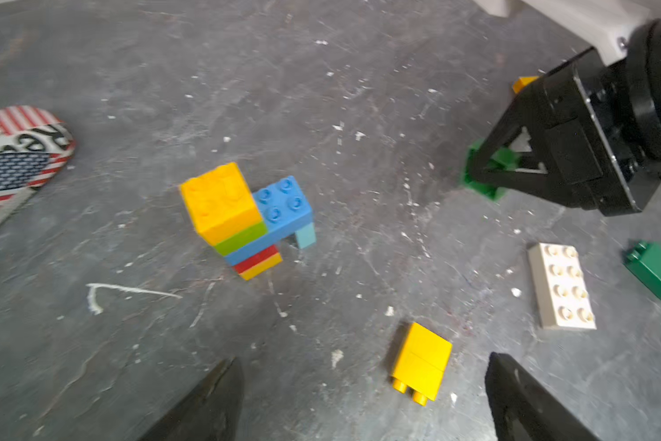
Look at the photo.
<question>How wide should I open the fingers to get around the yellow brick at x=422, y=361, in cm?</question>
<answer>~3.4 centimeters</answer>
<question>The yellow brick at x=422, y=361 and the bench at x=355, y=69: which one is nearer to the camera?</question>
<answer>The yellow brick</answer>
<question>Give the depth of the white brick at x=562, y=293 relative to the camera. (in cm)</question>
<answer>~23.9 centimeters</answer>
